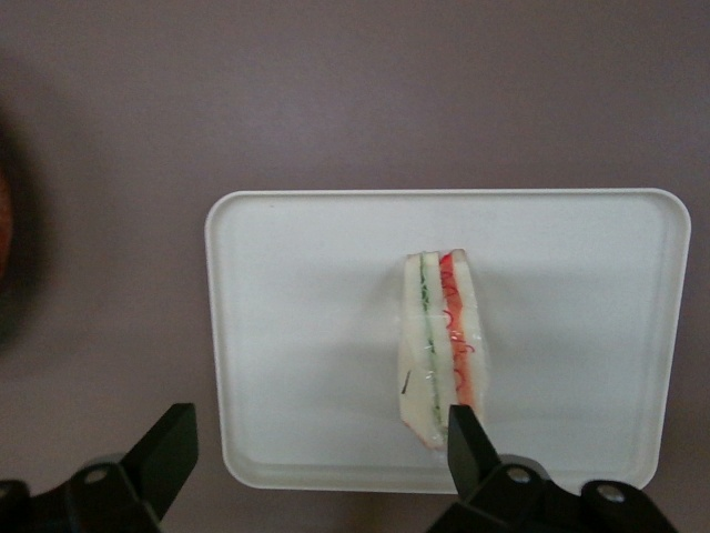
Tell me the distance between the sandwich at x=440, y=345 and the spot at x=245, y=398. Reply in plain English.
Measured in 3D, the distance from the sandwich at x=440, y=345 to the spot at x=245, y=398 is 18.7 centimetres.
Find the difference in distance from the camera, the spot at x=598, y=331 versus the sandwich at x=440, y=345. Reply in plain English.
The spot at x=598, y=331 sits deeper in the scene than the sandwich at x=440, y=345, by 5.7 centimetres.
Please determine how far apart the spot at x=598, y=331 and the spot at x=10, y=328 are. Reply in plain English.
The direct distance between the spot at x=598, y=331 and the spot at x=10, y=328 works out to 50.3 centimetres.
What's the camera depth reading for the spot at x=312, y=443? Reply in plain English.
The camera is separated from the spot at x=312, y=443 by 38.4 centimetres.
